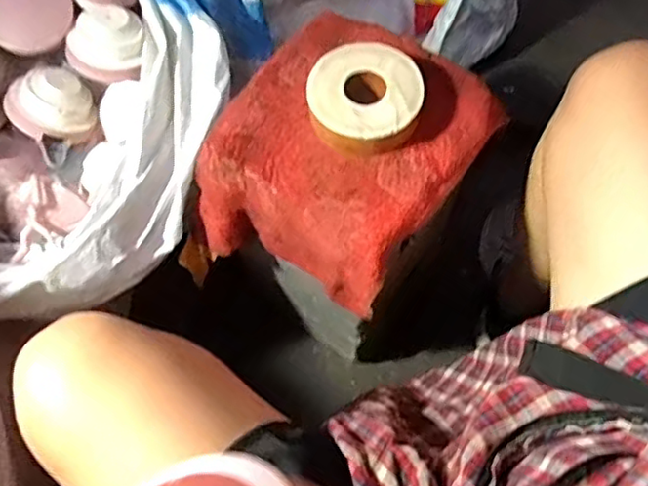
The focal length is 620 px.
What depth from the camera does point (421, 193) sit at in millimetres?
528

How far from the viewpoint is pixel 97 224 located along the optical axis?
1.823 feet

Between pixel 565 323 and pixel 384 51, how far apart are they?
0.910 ft

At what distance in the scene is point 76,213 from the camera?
62.5 cm

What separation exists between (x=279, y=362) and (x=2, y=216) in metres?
0.419

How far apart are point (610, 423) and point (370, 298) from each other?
222 mm

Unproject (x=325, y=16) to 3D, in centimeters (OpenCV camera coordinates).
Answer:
(0.2, -22.3, 61.0)

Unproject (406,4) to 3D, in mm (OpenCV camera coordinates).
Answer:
(140, -405, 1052)

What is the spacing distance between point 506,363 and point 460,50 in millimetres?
571

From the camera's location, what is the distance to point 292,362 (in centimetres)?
88.9

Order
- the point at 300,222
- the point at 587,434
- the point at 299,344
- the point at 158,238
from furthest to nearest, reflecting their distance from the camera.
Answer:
1. the point at 299,344
2. the point at 158,238
3. the point at 300,222
4. the point at 587,434

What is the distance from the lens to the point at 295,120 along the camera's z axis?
56.1 centimetres

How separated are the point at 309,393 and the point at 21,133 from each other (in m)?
0.504

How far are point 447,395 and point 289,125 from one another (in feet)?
1.005

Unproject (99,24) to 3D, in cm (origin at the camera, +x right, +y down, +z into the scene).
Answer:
(-22.2, -21.6, 61.7)

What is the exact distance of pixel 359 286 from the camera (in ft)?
1.799

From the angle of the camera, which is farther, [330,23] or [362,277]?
[330,23]

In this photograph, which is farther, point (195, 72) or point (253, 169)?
point (195, 72)

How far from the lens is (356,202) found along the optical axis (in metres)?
0.524

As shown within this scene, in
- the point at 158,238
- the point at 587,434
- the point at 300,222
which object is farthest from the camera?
the point at 158,238

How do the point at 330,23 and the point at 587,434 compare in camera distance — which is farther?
the point at 330,23

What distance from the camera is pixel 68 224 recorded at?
627 mm

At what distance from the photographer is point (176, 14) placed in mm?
618
